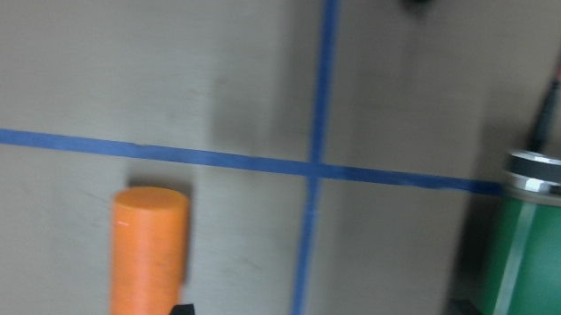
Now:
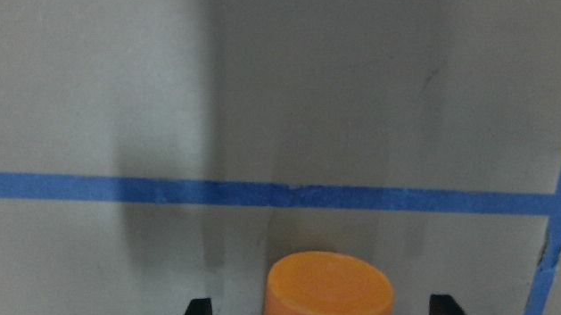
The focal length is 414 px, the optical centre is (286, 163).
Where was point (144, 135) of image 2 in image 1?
[52, 109]
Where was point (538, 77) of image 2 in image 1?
[289, 90]
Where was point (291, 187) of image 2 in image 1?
[139, 146]
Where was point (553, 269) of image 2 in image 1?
[312, 212]
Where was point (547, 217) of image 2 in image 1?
[304, 176]
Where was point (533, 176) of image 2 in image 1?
[293, 150]
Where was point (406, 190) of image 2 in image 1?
[211, 153]
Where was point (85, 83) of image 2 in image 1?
[19, 77]
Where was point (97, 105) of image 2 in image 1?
[25, 90]
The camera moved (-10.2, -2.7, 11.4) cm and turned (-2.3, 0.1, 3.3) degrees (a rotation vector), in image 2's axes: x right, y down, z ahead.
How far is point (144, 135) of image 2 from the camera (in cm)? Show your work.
Same point in image 1: (52, 109)
Lens distortion: small
Corrected for the turn = (52, 109) rotated by (2.3, -0.1, -3.3) degrees = (47, 106)
Shift in x = 47 - 144 = -97 px
Pixels from centre = 47 - 286 = -239 px
Depth = (focal length * move right - pixels from centre * move ahead) / shift = (414 * (-10.2) - (-239) * 11.4) / (-97) = (-4222.8 - (-2724.6)) / (-97) = -1498.2 / (-97) = 15.4 cm
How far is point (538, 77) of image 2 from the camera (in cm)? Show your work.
Same point in image 1: (289, 90)
Lens distortion: small
Corrected for the turn = (289, 90) rotated by (2.3, -0.1, -3.3) degrees = (284, 73)
Shift in x = 284 - 538 = -254 px
Pixels from centre = 284 - 286 = -2 px
Depth = (focal length * move right - pixels from centre * move ahead) / shift = (414 * (-10.2) - (-2) * 11.4) / (-254) = (-4222.8 - (-22.8)) / (-254) = -4200 / (-254) = 16.5 cm
